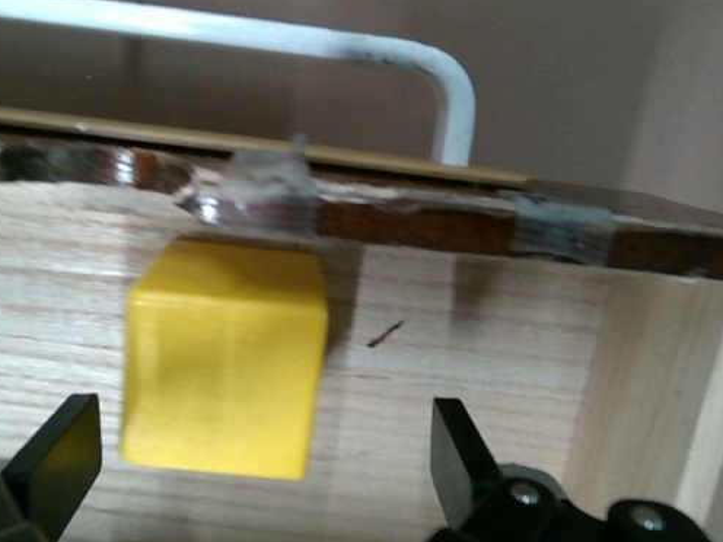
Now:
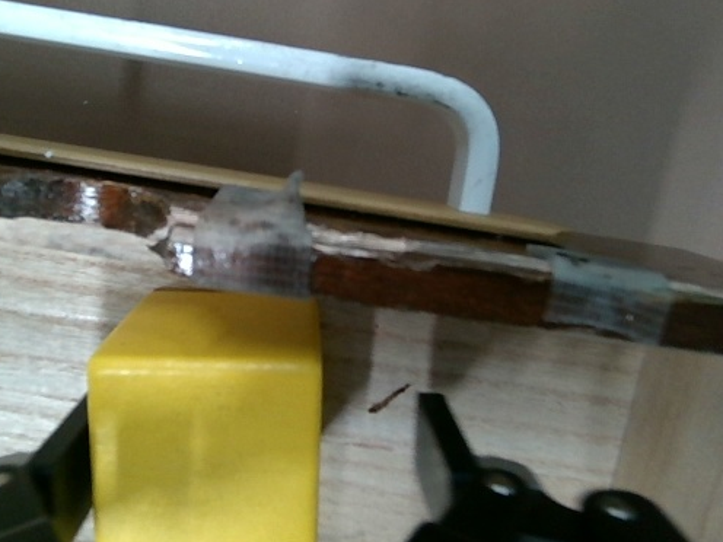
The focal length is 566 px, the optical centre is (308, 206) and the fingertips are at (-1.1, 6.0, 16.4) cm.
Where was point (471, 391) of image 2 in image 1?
[457, 325]
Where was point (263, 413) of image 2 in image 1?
[273, 345]
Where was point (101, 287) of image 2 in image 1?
[124, 246]
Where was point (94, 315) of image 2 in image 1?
[118, 271]
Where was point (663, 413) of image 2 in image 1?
[624, 335]
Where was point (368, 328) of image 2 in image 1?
[364, 273]
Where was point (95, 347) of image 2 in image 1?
[121, 299]
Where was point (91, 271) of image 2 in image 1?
[114, 232]
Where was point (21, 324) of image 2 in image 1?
[53, 281]
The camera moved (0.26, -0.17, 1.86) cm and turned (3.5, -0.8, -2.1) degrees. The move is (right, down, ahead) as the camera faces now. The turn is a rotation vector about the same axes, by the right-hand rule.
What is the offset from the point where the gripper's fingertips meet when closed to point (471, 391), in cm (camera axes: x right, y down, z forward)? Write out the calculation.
Same point in image 1: (457, 325)
Lens distortion: small
With the camera's turn undone = (457, 325) rotated by (-3.5, 0.8, 2.1) degrees = (463, 368)
Shift in y = 368 - 391 = -23 px
Pixels from centre = 368 - 206 = 162 px
Depth = (focal length * move down - pixels from centre * move ahead) / shift = (566 * (-0.17) - 162 * 1.86) / (-23) = (-96.22 - 301.32) / (-23) = -397.54 / (-23) = 17.3 cm
Right of the camera = (x - centre x) * depth / focal length = (471 - 308) * 17.3 / 566 = 5.0 cm
Down from the camera = (y - centre y) * depth / focal length = (391 - 206) * 17.3 / 566 = 5.7 cm
Offset = (right, down, depth) - fingertips = (5.0, 5.7, 17.3) - (-1.1, 6.0, 16.4) = (6.1, -0.3, 0.9) cm
Would the fingertips close on that exact spot? no
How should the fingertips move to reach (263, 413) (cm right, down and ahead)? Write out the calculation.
Same point in image 1: (273, 345)
Lens distortion: small
With the camera's turn undone = (273, 345) rotated by (-3.5, 0.8, 2.1) degrees = (275, 381)
Shift in y = 381 - 413 = -32 px
Pixels from centre = 381 - 206 = 175 px
Depth = (focal length * move down - pixels from centre * move ahead) / shift = (566 * (-0.17) - 175 * 1.86) / (-32) = (-96.22 - 325.5) / (-32) = -421.72 / (-32) = 13.2 cm
Right of the camera = (x - centre x) * depth / focal length = (263 - 308) * 13.2 / 566 = -1.0 cm
Down from the camera = (y - centre y) * depth / focal length = (413 - 206) * 13.2 / 566 = 4.8 cm
Offset = (right, down, depth) - fingertips = (-1.0, 4.8, 13.2) - (-1.1, 6.0, 16.4) = (0.1, -1.2, -3.2) cm
Would the fingertips close on that exact spot? maybe
